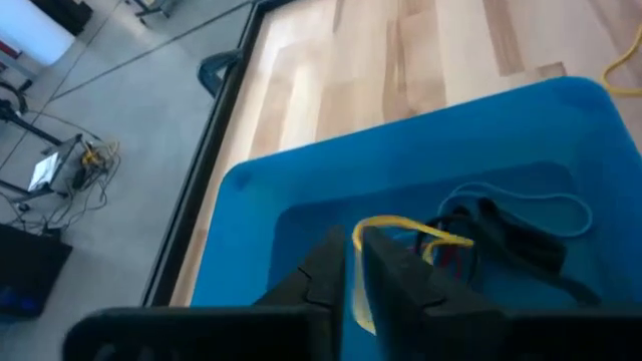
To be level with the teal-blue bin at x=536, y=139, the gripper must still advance 109 millimetres.
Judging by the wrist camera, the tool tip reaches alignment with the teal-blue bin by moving up.
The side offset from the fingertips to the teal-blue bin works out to 127 millimetres to the right.
